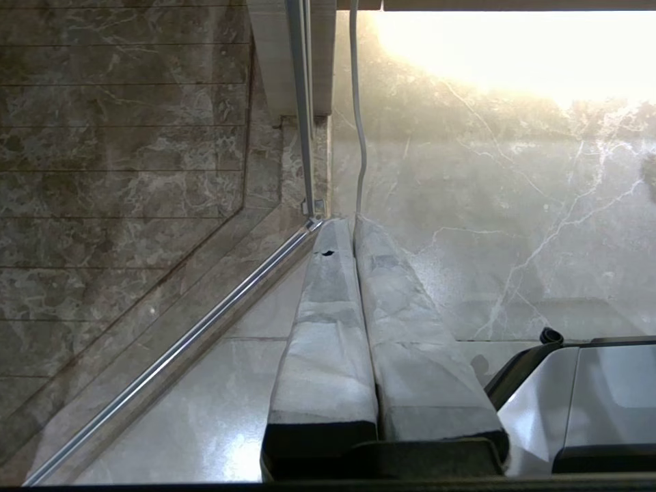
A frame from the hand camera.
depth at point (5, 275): 61.4 centimeters
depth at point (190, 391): 60.6 centimeters
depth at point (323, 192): 65.8 centimeters
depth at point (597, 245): 68.2 centimeters
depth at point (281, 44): 46.7 centimeters
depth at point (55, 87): 69.9 centimeters
